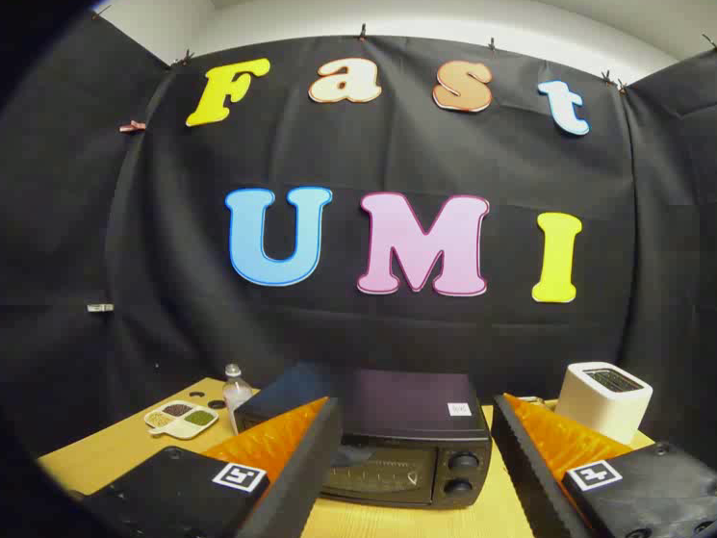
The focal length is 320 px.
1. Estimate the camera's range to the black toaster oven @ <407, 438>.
Estimated at 30.7cm.
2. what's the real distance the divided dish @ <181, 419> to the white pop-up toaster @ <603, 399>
Somewhere around 87.1cm.
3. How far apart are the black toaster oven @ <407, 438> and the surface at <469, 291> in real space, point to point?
approx 60.6cm
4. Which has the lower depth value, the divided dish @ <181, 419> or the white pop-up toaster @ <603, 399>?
The white pop-up toaster is in front.
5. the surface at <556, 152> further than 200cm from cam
No.
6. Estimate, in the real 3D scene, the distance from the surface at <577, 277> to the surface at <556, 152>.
approx 48.0cm
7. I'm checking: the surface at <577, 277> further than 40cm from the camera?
Yes.
